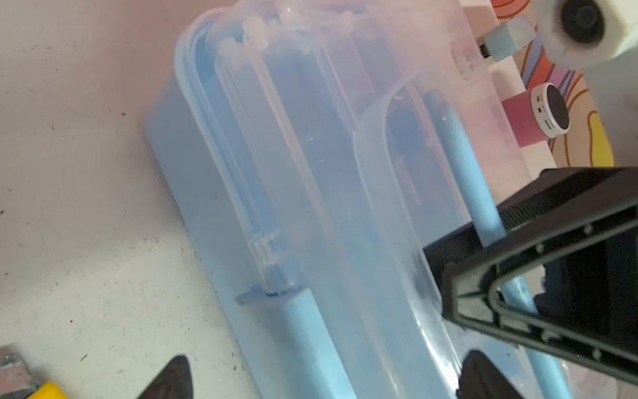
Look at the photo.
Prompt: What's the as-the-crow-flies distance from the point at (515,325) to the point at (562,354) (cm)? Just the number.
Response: 1.6

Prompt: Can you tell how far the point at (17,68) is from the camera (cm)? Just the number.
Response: 19.0

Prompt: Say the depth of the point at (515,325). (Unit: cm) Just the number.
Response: 13.3

